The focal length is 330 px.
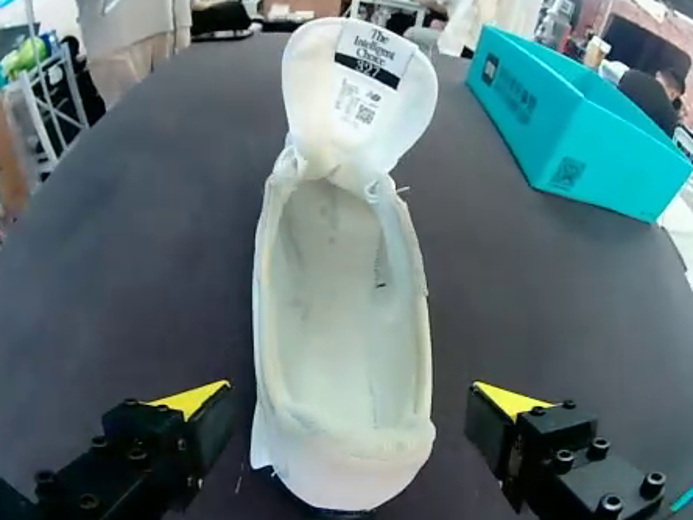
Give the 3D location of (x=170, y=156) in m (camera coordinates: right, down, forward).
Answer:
(-0.203, -0.121, 0.327)

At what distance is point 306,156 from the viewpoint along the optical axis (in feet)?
0.544

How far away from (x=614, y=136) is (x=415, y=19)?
2536mm

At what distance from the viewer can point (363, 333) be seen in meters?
0.190

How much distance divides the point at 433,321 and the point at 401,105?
0.510 ft

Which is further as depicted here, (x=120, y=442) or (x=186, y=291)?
(x=186, y=291)

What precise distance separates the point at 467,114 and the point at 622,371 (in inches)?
17.00

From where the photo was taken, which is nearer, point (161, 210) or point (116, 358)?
point (116, 358)

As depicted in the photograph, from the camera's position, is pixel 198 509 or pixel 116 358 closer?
pixel 198 509

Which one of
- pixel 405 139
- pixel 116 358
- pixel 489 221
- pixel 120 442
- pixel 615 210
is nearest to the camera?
pixel 120 442

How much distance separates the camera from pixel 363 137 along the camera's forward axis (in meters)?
0.164

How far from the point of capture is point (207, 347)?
203 mm

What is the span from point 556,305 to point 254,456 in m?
0.275

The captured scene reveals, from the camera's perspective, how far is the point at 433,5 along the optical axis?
71.74 inches

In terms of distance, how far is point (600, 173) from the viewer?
325 millimetres

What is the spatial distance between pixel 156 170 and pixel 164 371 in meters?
0.230

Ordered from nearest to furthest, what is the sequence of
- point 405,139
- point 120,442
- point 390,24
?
point 120,442, point 405,139, point 390,24

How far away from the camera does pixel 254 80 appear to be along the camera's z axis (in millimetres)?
471

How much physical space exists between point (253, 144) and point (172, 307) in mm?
214

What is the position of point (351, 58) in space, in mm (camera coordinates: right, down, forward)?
(2, -99, 139)

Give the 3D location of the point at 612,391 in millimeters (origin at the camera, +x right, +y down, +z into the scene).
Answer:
(239, 116, 204)

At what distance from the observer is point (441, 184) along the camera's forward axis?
0.338m

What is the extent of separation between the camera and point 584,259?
299 mm
